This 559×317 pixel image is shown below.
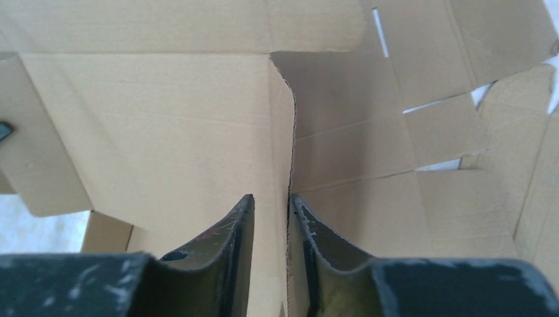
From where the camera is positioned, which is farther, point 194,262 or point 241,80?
point 241,80

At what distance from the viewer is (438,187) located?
10.11 inches

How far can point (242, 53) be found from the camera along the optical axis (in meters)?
0.155

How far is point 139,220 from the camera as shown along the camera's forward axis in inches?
11.75

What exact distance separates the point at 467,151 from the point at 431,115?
1.77 inches

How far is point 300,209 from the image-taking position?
121 mm

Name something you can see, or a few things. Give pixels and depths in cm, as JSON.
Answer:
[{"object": "paper box", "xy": [151, 126], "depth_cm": 22.2}]

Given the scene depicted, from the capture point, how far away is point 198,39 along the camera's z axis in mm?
163

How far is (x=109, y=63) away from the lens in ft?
0.680

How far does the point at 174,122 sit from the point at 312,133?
0.155 meters

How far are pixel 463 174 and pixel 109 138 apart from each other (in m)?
0.316

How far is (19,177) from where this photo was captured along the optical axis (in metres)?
0.294

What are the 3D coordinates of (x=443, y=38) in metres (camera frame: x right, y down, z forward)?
(0.158, -0.117, 0.271)

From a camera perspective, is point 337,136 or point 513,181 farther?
point 337,136

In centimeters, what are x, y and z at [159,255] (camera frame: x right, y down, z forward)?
(-16.3, 13.0, 38.6)

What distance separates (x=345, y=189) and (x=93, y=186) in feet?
0.892

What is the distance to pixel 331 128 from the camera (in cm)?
30.7

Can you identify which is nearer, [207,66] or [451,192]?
[207,66]
